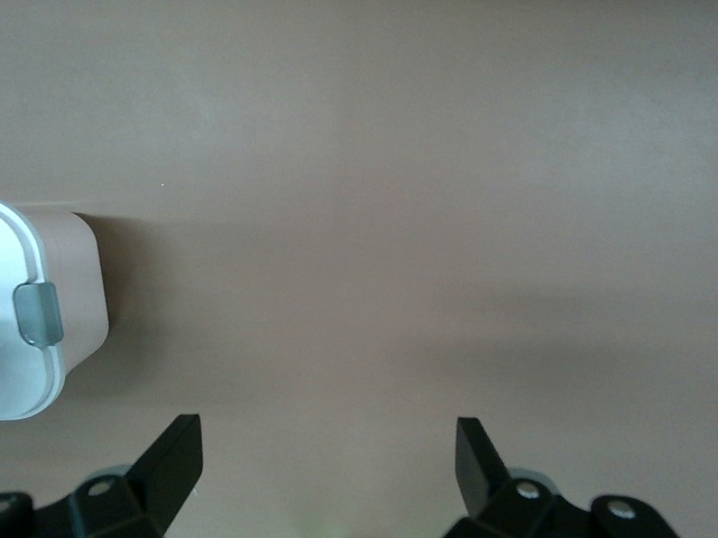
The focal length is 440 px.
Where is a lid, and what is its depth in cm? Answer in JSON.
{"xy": [30, 324], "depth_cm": 43.3}
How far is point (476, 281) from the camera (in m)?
0.573
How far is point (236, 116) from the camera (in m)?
0.535
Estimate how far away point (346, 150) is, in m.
0.542
